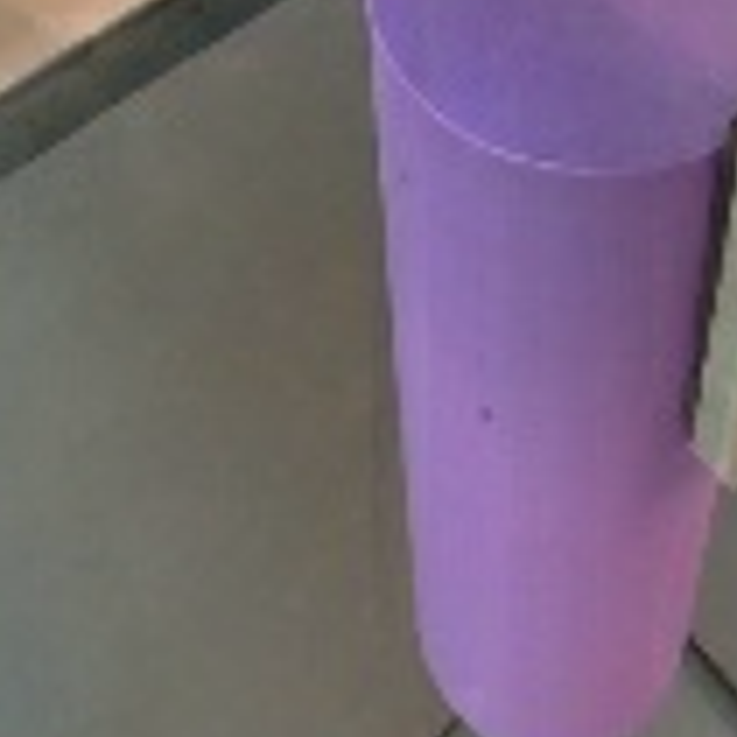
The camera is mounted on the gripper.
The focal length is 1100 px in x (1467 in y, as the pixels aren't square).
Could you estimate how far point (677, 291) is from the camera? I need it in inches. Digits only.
5.1
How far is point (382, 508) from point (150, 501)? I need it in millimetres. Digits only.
85
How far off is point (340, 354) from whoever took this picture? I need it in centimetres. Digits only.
40.4
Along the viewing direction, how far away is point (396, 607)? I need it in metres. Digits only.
0.415
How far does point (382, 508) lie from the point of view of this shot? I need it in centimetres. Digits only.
41.1
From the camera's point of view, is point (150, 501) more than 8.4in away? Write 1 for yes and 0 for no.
1
